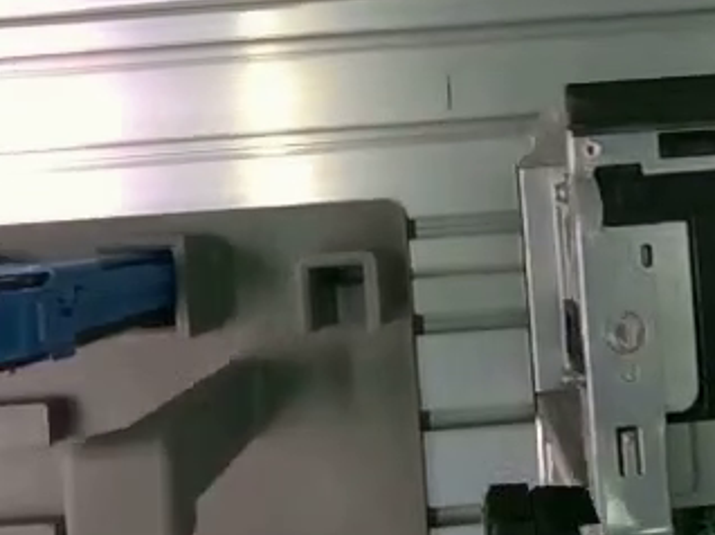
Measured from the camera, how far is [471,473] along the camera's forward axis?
0.37 meters

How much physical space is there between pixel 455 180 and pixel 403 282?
4.7 centimetres

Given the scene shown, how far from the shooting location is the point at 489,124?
0.36m

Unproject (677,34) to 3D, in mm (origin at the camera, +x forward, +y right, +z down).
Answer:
(352, 133, -97)

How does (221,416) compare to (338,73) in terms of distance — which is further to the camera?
(338,73)

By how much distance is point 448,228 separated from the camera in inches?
14.47

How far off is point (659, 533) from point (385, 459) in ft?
0.60

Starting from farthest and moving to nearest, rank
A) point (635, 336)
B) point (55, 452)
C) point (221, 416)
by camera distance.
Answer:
point (55, 452)
point (221, 416)
point (635, 336)

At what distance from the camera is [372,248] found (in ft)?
1.21

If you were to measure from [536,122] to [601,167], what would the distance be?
0.553ft

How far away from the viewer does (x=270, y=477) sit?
14.75 inches

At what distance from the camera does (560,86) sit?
35.9 cm

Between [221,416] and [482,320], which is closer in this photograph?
[221,416]

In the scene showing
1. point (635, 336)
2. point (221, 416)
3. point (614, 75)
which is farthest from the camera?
point (614, 75)

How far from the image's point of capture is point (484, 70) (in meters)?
0.36

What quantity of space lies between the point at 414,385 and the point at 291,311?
58 millimetres

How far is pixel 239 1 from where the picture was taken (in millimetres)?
373

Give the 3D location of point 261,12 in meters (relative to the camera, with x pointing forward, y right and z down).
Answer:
(0.372, -0.040, -0.107)

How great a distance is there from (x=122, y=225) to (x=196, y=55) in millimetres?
77

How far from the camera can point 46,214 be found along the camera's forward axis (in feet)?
1.27

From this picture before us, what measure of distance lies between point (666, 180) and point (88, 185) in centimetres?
26.2

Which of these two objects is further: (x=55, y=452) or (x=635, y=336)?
(x=55, y=452)

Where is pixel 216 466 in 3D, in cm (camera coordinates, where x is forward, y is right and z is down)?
(29.2, -4.3, 6.1)
